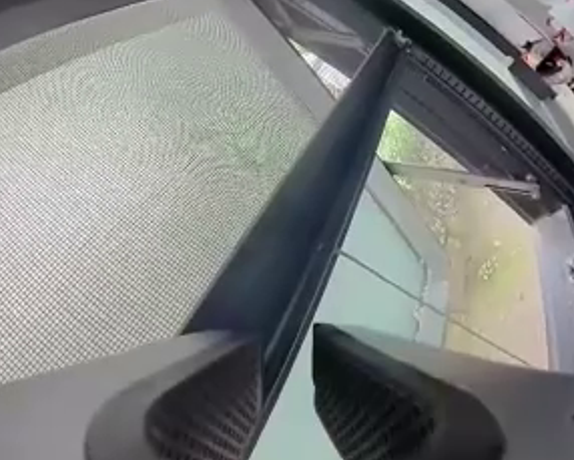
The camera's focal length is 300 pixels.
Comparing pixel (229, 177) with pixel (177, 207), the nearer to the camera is pixel (177, 207).
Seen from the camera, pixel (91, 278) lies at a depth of 25 cm.
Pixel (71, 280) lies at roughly 23 cm from the camera.
